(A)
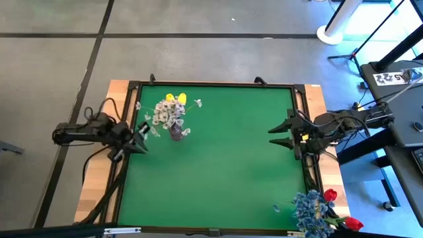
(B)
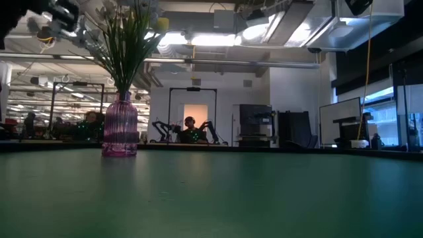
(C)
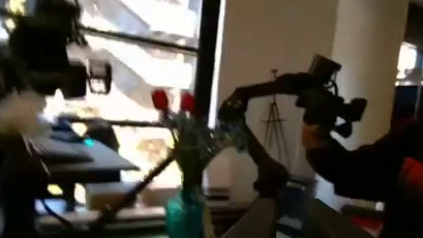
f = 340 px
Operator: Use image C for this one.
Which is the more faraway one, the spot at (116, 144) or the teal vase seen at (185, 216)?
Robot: The spot at (116, 144).
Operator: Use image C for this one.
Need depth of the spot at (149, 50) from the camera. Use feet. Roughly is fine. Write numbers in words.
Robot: Twelve feet.
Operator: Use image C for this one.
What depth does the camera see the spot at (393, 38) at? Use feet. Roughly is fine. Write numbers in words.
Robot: Ten feet.
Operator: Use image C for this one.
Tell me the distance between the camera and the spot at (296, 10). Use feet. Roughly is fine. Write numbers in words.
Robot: Thirteen feet.
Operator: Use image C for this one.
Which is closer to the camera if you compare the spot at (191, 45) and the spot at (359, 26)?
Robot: The spot at (359, 26).
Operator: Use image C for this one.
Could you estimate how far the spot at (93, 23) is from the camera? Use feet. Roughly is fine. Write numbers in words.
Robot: Eleven feet.
